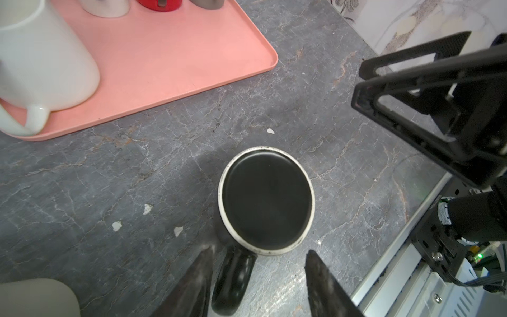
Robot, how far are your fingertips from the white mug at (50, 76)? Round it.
26 centimetres
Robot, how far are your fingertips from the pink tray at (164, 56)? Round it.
31 centimetres
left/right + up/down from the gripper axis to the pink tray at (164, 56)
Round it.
15 centimetres to the left, then 9 centimetres up
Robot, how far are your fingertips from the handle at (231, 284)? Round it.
5 centimetres
